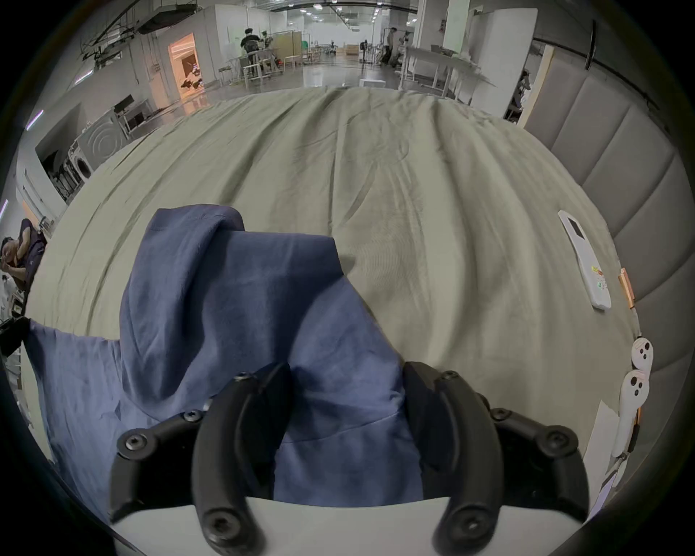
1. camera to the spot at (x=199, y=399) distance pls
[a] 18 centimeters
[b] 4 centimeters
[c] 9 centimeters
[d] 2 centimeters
[c] 9 centimeters
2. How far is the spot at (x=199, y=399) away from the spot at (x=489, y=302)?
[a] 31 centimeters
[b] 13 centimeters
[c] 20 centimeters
[c] 20 centimeters
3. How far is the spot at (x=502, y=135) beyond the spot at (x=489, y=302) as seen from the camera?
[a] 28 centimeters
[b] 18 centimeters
[b] 18 centimeters
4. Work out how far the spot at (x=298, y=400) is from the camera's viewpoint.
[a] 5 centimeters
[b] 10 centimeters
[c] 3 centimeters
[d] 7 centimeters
[b] 10 centimeters
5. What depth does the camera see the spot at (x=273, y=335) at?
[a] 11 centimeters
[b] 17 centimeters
[a] 11 centimeters
